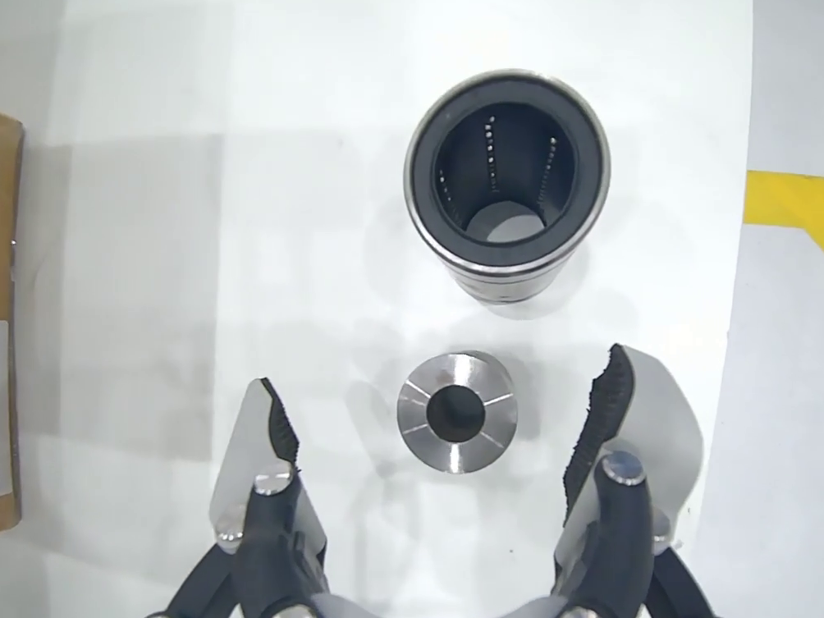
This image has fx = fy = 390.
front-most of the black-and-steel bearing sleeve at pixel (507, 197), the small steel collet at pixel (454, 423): The small steel collet.
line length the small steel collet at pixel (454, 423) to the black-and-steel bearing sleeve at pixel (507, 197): 0.095 m.
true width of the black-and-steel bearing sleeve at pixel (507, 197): 0.051 m.
